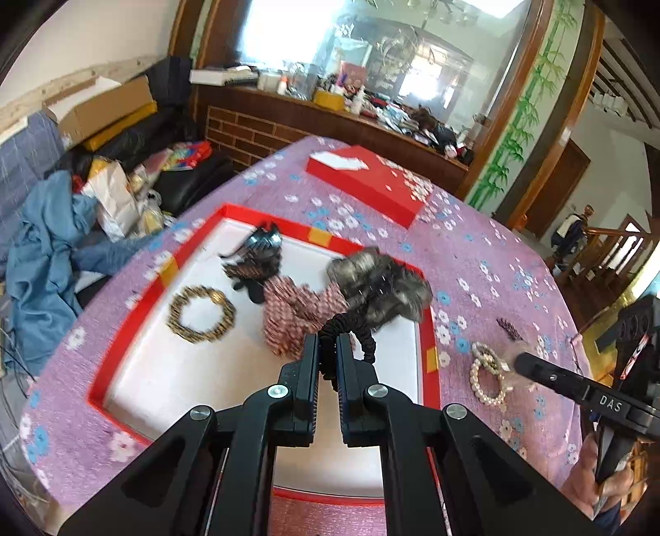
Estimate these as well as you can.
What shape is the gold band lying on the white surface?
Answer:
A ring
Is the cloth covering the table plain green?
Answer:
No, it's purple with flowers
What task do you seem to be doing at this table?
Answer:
Picking up and sorting hair accessories
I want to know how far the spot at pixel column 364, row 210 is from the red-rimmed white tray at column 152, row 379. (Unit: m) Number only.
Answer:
0.399
